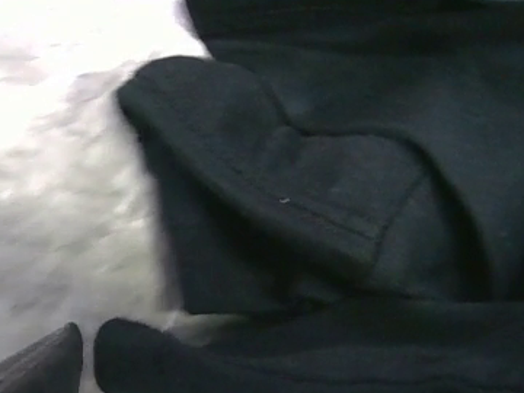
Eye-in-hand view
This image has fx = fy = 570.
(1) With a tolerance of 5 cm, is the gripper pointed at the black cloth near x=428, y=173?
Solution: Nope
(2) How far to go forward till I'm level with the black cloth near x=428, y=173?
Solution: The black cloth near x=428, y=173: 4.5 cm.
